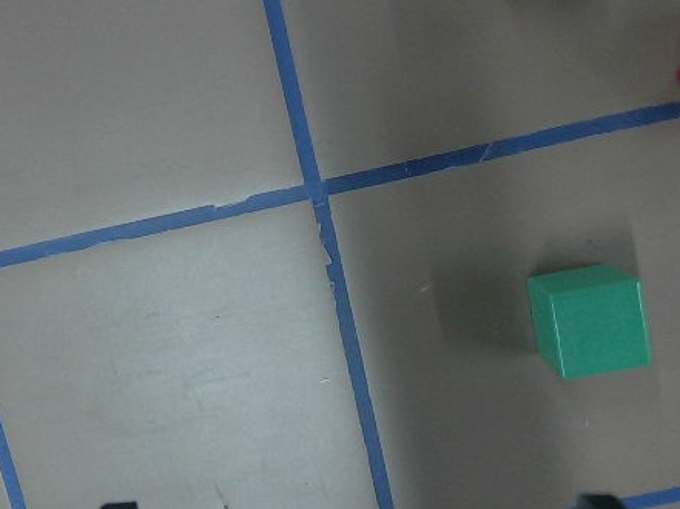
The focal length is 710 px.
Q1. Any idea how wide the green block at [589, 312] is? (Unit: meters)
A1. 0.059

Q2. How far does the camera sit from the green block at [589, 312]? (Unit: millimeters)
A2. 386

